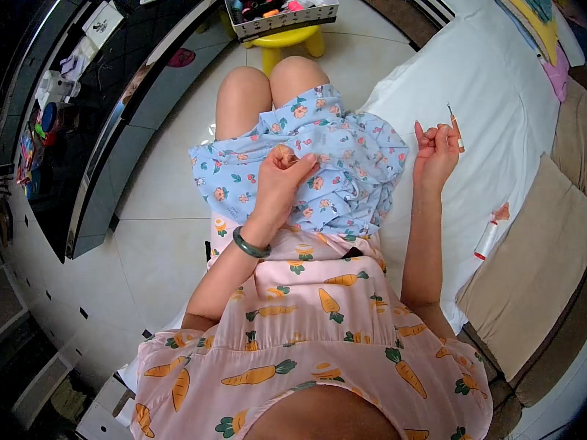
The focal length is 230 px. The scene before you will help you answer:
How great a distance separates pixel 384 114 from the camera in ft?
1.39

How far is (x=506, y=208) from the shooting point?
46.7 centimetres

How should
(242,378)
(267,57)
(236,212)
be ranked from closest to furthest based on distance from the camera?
(242,378) < (236,212) < (267,57)

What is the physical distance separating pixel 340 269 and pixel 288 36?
2.127ft

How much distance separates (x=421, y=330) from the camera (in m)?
0.26

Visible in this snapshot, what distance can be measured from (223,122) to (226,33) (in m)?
0.70

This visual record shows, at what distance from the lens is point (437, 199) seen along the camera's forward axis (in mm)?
315

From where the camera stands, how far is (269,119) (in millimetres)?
352

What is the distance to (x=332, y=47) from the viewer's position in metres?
0.70

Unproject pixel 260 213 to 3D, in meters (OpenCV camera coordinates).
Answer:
(-0.047, -0.009, 0.316)

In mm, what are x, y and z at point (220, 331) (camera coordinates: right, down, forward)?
(-85, 132, 232)

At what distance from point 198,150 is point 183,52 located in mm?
773

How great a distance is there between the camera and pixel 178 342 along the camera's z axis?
0.24 m

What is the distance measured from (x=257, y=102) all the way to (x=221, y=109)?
0.07 metres

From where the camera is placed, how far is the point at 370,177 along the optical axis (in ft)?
1.26

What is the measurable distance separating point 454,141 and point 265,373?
428 millimetres

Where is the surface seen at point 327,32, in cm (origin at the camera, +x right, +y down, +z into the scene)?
(13.7, -74.8, 66.7)

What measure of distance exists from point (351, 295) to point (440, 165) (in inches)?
9.77

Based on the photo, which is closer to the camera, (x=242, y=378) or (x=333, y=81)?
(x=242, y=378)

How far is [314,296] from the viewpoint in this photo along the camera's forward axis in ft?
1.10

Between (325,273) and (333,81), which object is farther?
(333,81)

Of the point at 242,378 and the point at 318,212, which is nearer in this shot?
the point at 242,378

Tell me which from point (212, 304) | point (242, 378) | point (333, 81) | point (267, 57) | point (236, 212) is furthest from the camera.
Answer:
point (333, 81)
